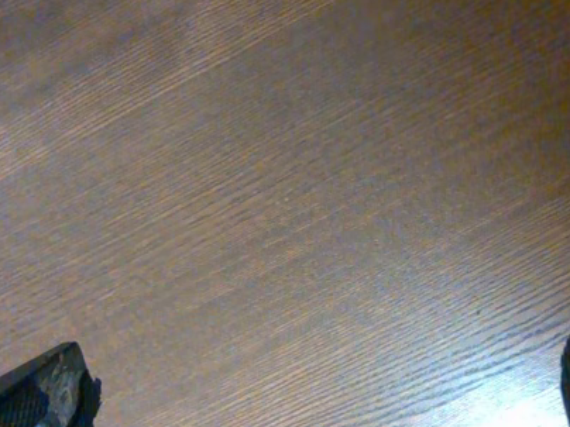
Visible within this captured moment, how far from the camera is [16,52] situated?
12.97 inches

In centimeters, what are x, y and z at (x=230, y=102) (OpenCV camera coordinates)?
(-3.7, -7.7, 31.7)

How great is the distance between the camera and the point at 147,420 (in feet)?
1.028

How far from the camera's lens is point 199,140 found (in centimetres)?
31.7

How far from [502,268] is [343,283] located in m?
0.107

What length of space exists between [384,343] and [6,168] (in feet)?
0.942

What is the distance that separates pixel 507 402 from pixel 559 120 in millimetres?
192

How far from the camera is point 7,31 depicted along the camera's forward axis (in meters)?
0.331

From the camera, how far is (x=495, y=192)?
30.1cm

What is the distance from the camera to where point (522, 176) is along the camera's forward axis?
30.0 cm

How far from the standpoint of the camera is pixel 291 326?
1.012 ft

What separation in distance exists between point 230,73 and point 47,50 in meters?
0.133

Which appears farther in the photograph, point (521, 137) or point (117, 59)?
point (117, 59)

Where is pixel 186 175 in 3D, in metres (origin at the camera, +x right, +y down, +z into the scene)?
(-0.067, -0.026, 0.317)

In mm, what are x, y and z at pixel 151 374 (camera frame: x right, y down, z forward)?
(-89, 108, 314)

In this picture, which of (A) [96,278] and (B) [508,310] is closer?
(B) [508,310]

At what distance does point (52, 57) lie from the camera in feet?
1.074

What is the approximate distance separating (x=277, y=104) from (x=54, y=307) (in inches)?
8.11

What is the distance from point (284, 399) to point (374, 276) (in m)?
0.101

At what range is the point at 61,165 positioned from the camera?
32.4 centimetres
